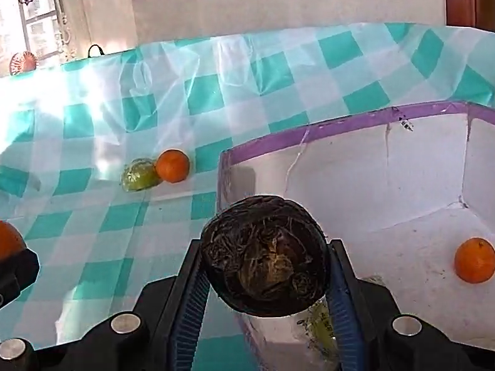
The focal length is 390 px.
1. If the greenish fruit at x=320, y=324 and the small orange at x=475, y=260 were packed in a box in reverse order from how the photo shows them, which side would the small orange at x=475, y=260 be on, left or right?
left
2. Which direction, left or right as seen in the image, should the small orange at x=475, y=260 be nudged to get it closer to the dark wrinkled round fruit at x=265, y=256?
left
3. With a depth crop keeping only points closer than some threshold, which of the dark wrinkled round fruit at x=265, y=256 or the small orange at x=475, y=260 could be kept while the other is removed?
the dark wrinkled round fruit
